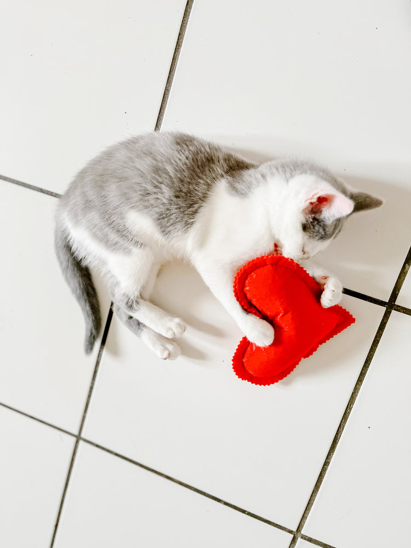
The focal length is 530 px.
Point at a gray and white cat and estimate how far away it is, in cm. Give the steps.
Location: (191, 227)
Endpoints: (55, 244), (380, 200)
Apparent size = √((380 - 55)² + (244 - 200)²) = 328 px
Real size ≈ 36.4 cm
Depth = focal length · real size / apparent size = 530 · 36.4 / 328 = 58.8 cm
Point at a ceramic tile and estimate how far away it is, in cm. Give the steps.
Location: (226, 406)
Endpoints: (97, 384), (338, 422)
Apparent size = √((338 - 97)² + (422 - 384)²) = 244 px
Real size ≈ 31.0 cm
Depth = focal length · real size / apparent size = 530 · 31.0 / 244 = 67.3 cm
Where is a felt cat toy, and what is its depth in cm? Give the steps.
Location: (286, 315)
Endpoints: (276, 382), (288, 259)
Apparent size = √((288 - 276)² + (382 - 259)²) = 124 px
Real size ≈ 14.0 cm
Depth = focal length · real size / apparent size = 530 · 14.0 / 124 = 59.8 cm
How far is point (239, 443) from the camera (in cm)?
67.5
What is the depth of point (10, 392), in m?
0.721
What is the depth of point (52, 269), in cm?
69.1
